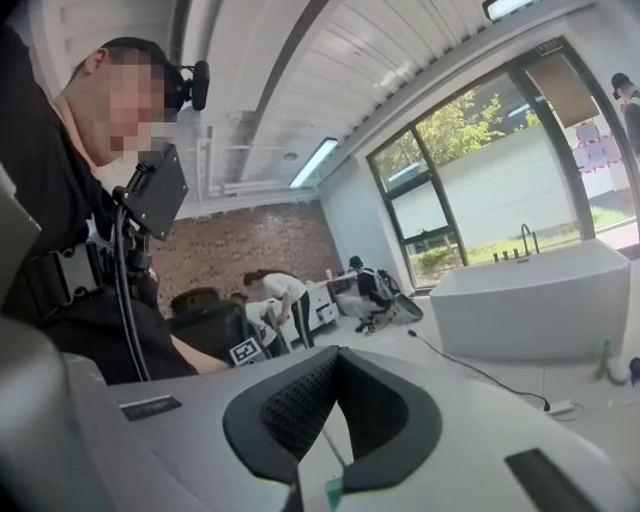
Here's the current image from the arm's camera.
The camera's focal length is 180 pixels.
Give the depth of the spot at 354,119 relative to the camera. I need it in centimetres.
That's 371.9 cm.

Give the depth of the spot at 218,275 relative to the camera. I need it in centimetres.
That's 448.0 cm.

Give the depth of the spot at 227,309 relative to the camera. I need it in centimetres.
That's 156.7 cm.

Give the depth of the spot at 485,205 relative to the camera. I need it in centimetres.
That's 286.7 cm.

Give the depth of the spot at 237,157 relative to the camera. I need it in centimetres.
That's 385.9 cm.

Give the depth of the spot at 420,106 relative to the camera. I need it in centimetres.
That's 298.0 cm.

